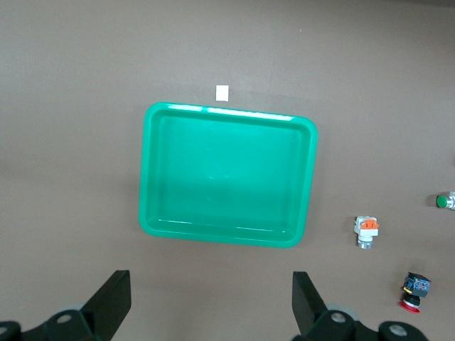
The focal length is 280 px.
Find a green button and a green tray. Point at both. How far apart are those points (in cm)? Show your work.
Green button: at (441, 202), depth ~ 56.9 cm
Green tray: at (226, 174), depth ~ 56.8 cm
Gap across the image ~ 45.2 cm
Depth gap = 56.9 - 56.8 = 0.1 cm
Straight-line distance = sqrt(gap across the image**2 + depth gap**2) = sqrt(45.2**2 + 0.1**2) = 45.2 cm
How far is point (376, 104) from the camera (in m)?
0.55
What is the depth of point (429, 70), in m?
0.54
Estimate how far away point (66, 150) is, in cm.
55.8
